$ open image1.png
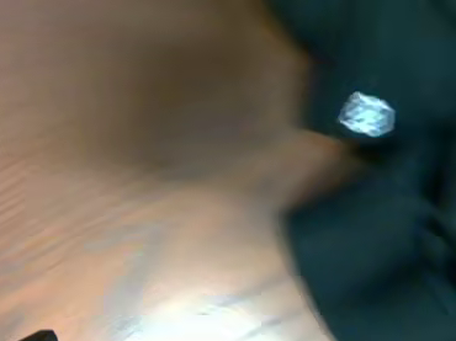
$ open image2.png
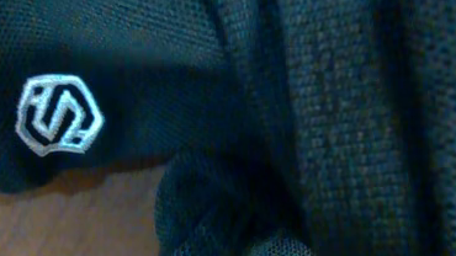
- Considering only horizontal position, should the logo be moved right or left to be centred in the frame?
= right
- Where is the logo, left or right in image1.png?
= right
